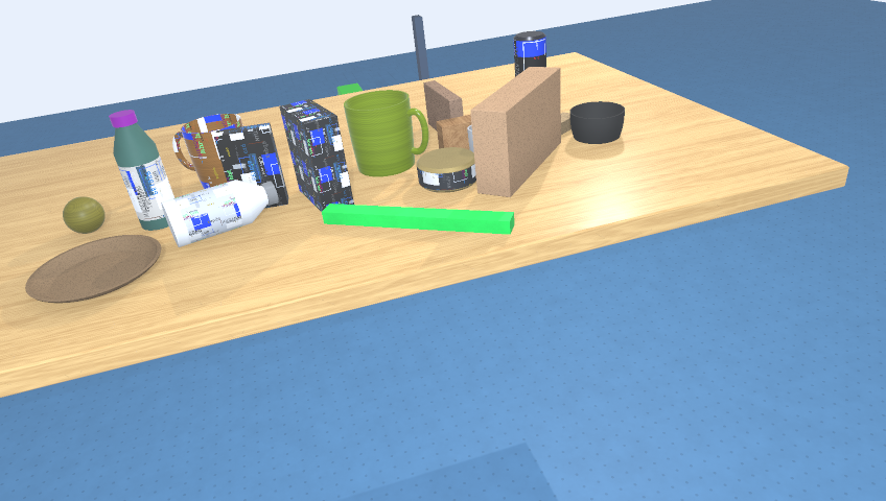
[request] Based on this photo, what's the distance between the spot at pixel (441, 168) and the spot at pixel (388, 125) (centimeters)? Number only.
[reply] 11.0
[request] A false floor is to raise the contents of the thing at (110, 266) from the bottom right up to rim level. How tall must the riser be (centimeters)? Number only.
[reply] 1.2
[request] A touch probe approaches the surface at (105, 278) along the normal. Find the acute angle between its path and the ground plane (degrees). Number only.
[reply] 90
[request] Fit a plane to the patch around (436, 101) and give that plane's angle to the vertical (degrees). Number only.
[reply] 0
